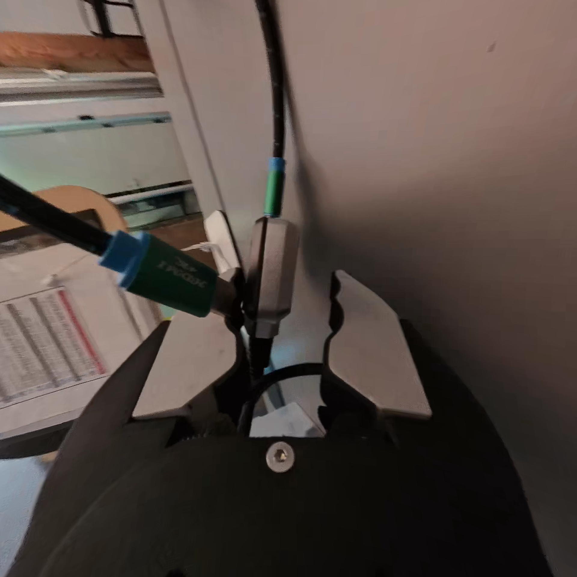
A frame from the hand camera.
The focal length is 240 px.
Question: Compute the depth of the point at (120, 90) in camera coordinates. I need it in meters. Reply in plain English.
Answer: 3.482 metres, roughly.

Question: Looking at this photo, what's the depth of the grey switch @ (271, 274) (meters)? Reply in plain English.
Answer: The depth is 0.098 metres.

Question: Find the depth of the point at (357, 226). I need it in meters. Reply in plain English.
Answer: Depth: 0.121 metres.

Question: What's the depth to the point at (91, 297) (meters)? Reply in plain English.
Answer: Approximately 0.291 metres.

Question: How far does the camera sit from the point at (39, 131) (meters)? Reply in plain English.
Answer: Around 2.874 metres.

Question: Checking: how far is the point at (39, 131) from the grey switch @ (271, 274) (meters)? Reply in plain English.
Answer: roughly 4.457 metres

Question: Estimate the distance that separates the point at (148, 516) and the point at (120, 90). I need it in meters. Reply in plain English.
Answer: My estimate is 5.084 metres.

